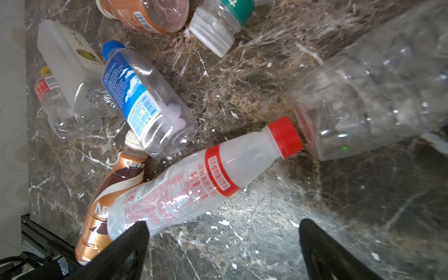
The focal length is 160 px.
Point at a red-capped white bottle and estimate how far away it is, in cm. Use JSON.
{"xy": [198, 183], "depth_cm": 12.8}
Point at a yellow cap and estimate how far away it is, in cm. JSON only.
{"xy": [44, 72], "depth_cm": 27.9}
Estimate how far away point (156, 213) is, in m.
0.14
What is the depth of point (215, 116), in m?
0.18
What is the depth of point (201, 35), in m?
0.13
